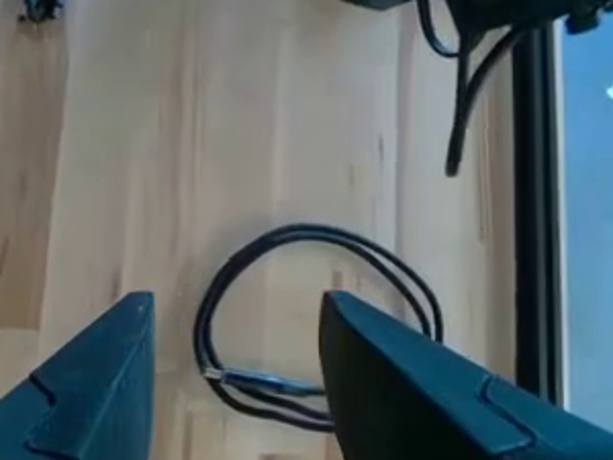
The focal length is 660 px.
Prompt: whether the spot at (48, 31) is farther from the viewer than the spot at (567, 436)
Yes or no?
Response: yes

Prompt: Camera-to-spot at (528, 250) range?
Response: 502 millimetres

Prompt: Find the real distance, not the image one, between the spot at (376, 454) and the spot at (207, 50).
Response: 370 millimetres

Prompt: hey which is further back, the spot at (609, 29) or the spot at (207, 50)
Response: the spot at (609, 29)

